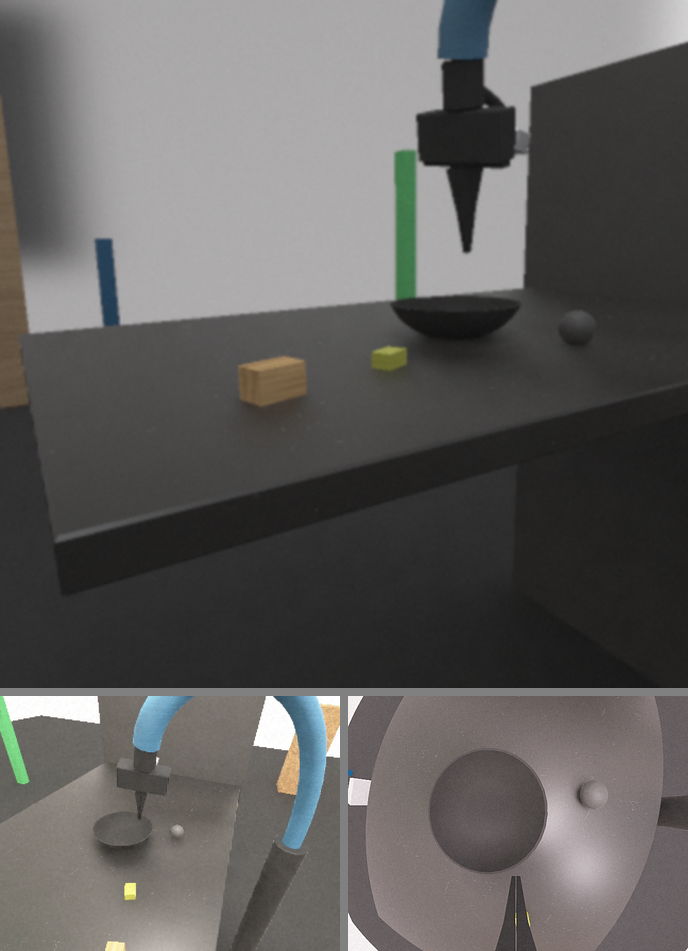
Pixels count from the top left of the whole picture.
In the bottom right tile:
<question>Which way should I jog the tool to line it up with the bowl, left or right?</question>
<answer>left</answer>
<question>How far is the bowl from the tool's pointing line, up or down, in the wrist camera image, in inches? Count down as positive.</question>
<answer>-1.0</answer>
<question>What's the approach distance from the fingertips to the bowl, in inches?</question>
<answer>4.5</answer>
